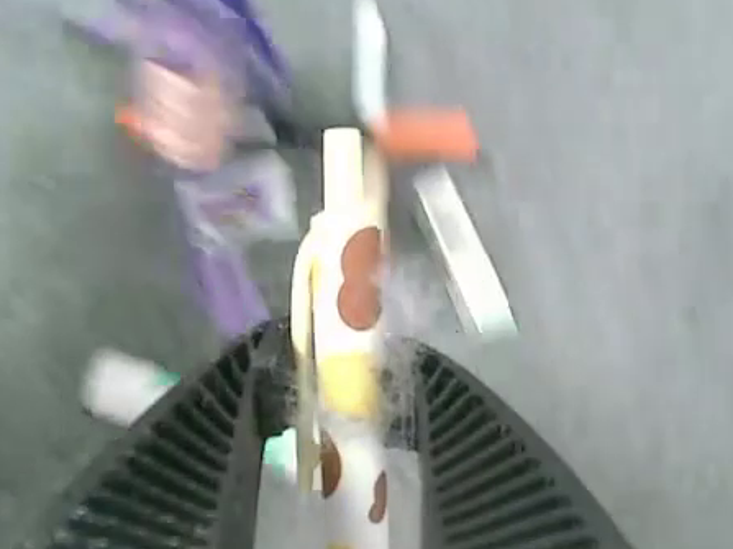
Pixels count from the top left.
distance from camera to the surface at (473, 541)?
about 88 millimetres
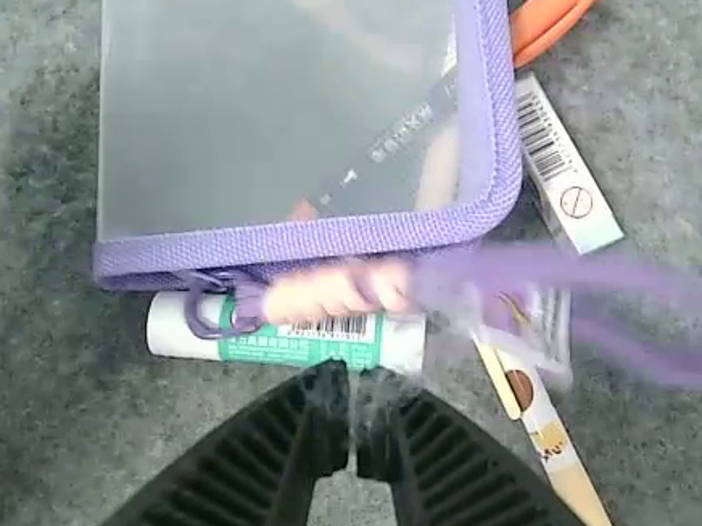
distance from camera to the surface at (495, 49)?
about 214 millimetres
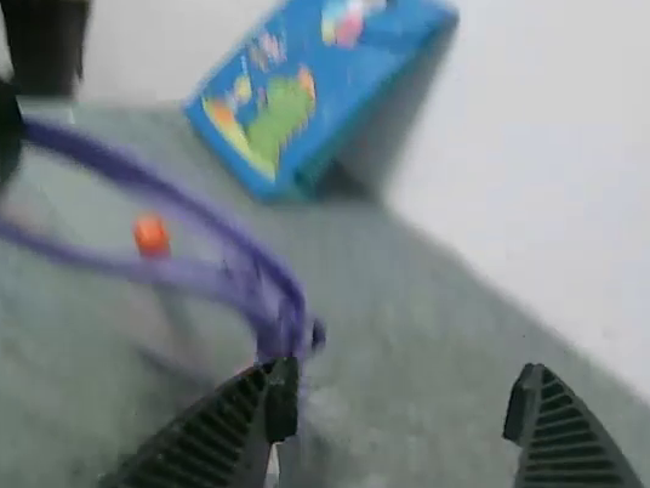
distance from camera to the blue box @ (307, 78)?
about 571 millimetres
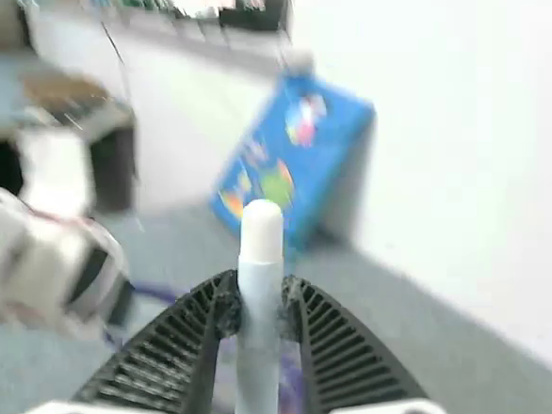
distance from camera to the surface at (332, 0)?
about 623 millimetres
